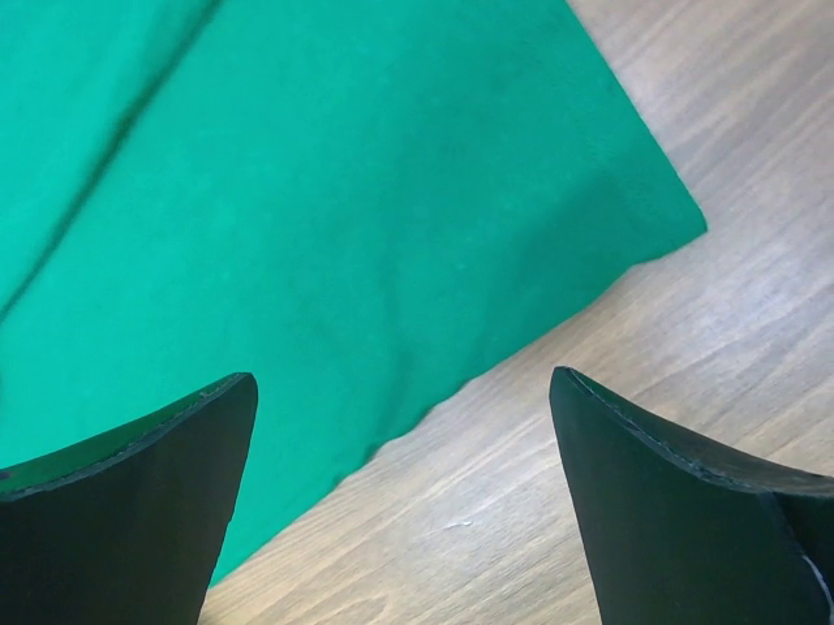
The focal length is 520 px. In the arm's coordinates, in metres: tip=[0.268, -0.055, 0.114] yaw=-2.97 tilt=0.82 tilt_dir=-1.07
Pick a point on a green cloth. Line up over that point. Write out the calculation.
Green cloth: at (327, 195)
Where the gripper would land: (474, 338)
Gap right in the picture ≈ -0.071 m
Gap up in the picture ≈ 0.067 m
Picture right, in the arm's axes = (cos(yaw), sin(yaw)) = (cos(-2.97), sin(-2.97)) = (-0.985, -0.171)
Picture up, in the arm's axes = (-sin(yaw), cos(yaw)) = (0.171, -0.985)
Move = gap right * picture right + gap up * picture up = -0.071 * (-0.985, -0.171) + 0.067 * (0.171, -0.985) = (0.081, -0.054) m
New position = tip + move = (0.268, -0.055) + (0.081, -0.054) = (0.349, -0.109) m
Length of the move = sqrt(0.081^2 + (-0.054)^2) = 0.097 m
Lined up before the move (within 0.02 m)? 0.097 >= 0.02, so no
